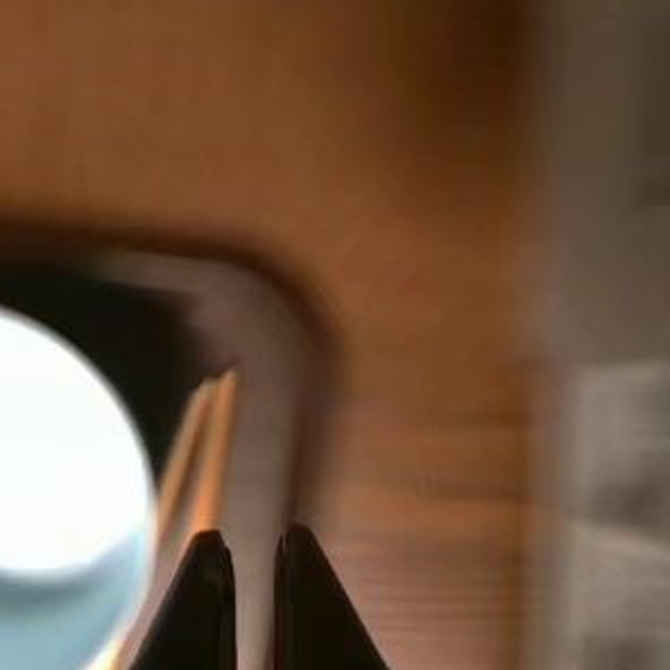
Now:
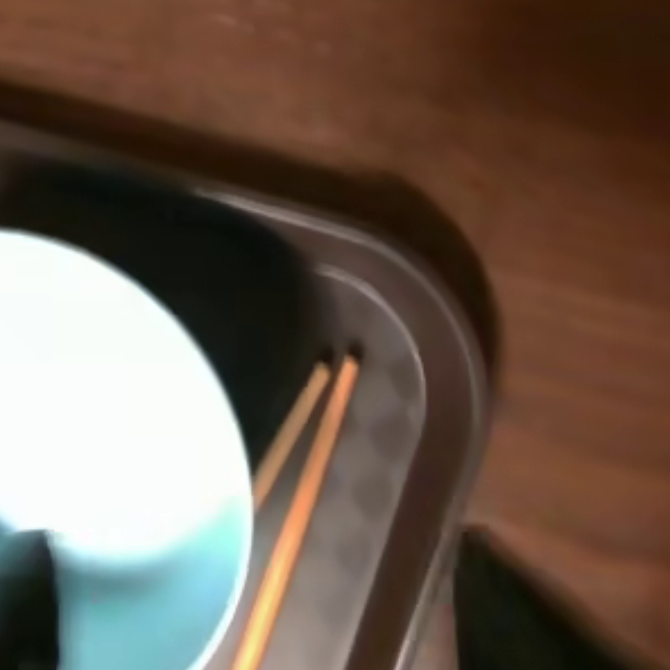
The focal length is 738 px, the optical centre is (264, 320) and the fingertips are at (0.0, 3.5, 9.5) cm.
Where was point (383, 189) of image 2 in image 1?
[240, 240]
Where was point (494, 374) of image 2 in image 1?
[342, 369]
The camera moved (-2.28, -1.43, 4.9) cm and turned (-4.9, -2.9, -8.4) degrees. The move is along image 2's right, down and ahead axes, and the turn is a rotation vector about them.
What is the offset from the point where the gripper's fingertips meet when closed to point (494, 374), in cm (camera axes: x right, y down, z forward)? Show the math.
Same point in image 1: (342, 369)
Lens distortion: small
Without the rotation = (342, 369) rotated by (4.9, 2.9, 8.4) degrees = (376, 320)
Disparity in x = 376 − 494 = -118 px
Pixels from centre = 376 − 264 = 112 px
Depth = (focal length × move right − pixels from centre × move ahead) ÷ disparity = (738 × (-2.28) − 112 × 4.9) ÷ (-118) = (-1682.64 − 548.8) ÷ (-118) = -2231.44 ÷ (-118) = 18.9 cm
Right of the camera = (x − centre x) × depth ÷ focal length = (494 − 264) × 18.9 ÷ 738 = 5.9 cm
Down from the camera = (y − centre y) × depth ÷ focal length = (374 − 320) × 18.9 ÷ 738 = 1.4 cm
Offset = (right, down, depth) − fingertips = (5.9, 1.4, 18.9) − (0.0, 3.5, 9.5) = (5.9, -2.1, 9.4) cm
Between the fingers? no
